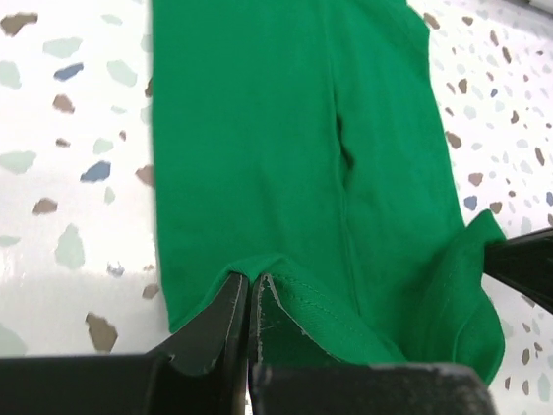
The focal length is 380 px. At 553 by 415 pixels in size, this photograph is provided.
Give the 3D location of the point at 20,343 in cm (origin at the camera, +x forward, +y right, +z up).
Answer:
(15.7, -10.8, -5.7)

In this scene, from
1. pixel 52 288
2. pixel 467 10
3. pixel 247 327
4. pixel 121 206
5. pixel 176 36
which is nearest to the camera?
pixel 247 327

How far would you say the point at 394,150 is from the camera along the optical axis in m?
0.285

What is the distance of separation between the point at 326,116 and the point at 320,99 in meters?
0.013

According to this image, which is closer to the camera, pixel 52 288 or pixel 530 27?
pixel 52 288

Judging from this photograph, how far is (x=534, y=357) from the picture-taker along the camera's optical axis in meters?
0.297

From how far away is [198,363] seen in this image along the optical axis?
0.223 feet

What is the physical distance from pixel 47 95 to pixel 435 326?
0.237 meters

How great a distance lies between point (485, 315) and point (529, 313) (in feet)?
0.491

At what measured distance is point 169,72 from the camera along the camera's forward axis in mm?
226

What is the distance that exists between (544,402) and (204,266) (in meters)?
0.284

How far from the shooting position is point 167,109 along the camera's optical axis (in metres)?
0.219

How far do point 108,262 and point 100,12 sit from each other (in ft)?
0.474

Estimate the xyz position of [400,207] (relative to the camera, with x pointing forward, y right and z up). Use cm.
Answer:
(26.9, 8.7, 0.0)

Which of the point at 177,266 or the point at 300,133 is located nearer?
the point at 177,266

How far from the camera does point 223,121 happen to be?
0.757 feet

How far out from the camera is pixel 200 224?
206 millimetres

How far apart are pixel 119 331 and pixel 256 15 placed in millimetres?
218

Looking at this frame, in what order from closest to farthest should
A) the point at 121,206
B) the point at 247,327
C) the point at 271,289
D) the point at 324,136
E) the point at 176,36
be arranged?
the point at 247,327 → the point at 271,289 → the point at 121,206 → the point at 176,36 → the point at 324,136

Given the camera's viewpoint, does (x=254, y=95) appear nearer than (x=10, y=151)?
No

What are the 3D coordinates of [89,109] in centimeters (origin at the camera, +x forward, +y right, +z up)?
(20.0, -9.8, 5.1)

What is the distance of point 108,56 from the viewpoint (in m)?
0.214

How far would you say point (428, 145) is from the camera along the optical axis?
31.0 cm
